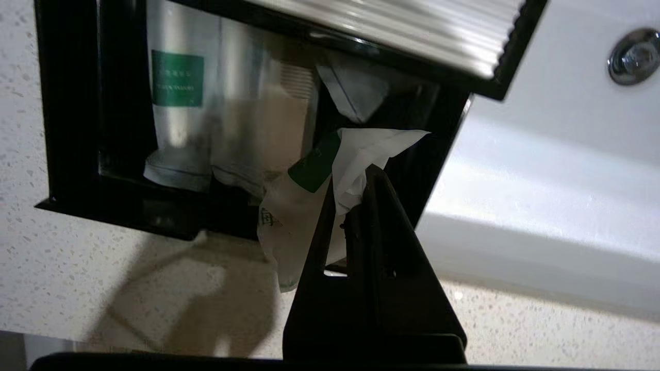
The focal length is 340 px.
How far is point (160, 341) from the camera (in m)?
0.285
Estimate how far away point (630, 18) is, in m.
0.339
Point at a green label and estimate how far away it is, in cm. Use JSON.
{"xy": [177, 68], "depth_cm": 17.5}
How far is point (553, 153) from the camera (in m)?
0.381
